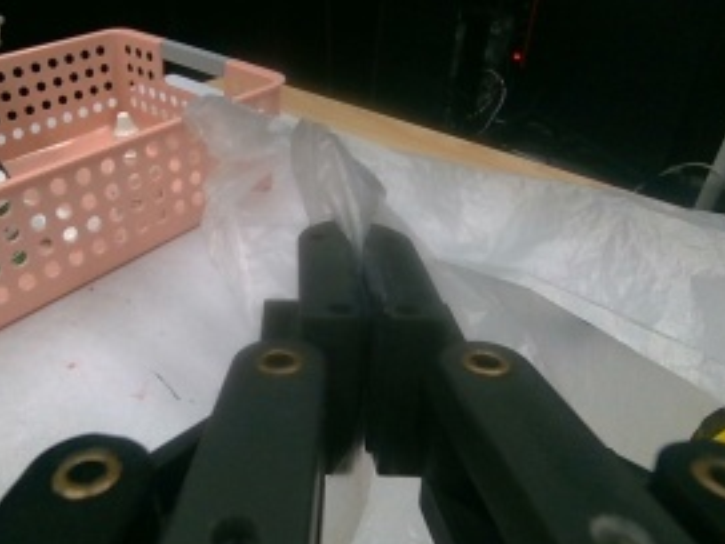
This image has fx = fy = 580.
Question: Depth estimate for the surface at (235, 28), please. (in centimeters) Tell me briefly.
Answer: Relative to the camera, the surface at (235, 28) sits at a depth of 146.3 centimeters.

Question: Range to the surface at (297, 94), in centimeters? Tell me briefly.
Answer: The surface at (297, 94) lies at roughly 63.0 centimeters from the camera.

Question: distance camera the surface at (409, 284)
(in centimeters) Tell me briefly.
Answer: Measured from the camera, the surface at (409, 284) is 8.9 centimeters away.

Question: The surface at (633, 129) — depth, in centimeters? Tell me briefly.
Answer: From the viewpoint of this photo, the surface at (633, 129) is 171.3 centimeters away.

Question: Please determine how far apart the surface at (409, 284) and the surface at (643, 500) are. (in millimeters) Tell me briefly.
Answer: Taking depth into account, the surface at (409, 284) and the surface at (643, 500) are 43 millimeters apart.

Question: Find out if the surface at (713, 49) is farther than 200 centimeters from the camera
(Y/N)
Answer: N

